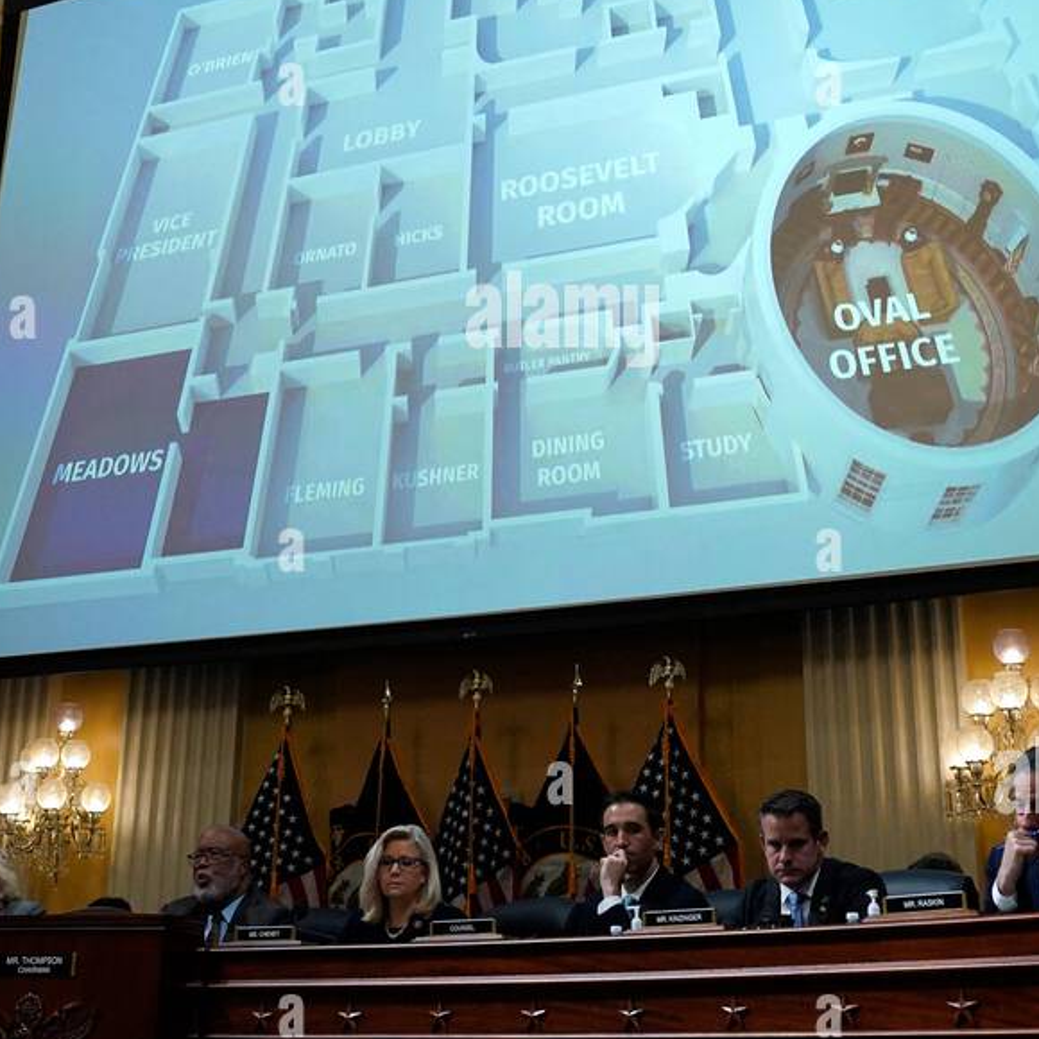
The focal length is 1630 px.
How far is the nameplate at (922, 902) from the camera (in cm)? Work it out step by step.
Endpoints: (884, 907), (968, 904)
Real size: about 17.2 cm
Apparent size = sqrt((968 - 884)^2 + (907 - 904)^2) = 84 px
Distance = focal length * real size / apparent size = 1630 * 17.2 / 84 = 333.8 cm
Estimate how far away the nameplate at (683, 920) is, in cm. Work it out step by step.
Endpoints: (640, 924), (717, 919)
Real size: about 17.0 cm
Apparent size = sqrt((717 - 640)^2 + (924 - 919)^2) = 77 px
Distance = focal length * real size / apparent size = 1630 * 17.0 / 77 = 359.9 cm
